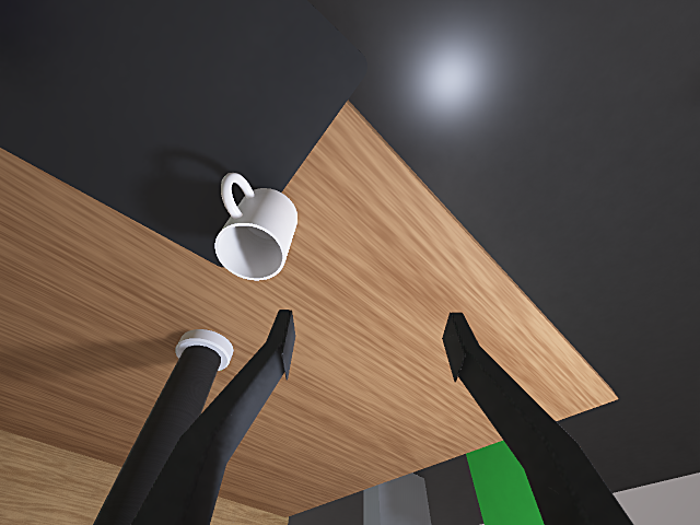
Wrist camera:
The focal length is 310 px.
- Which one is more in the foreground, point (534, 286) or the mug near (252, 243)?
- The mug near (252, 243).
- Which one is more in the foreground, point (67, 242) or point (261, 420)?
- Point (67, 242).
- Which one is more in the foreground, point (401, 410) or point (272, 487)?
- Point (401, 410).
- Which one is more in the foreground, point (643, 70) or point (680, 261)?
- Point (643, 70).
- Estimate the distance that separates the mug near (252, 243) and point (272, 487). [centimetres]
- 88.0 cm.
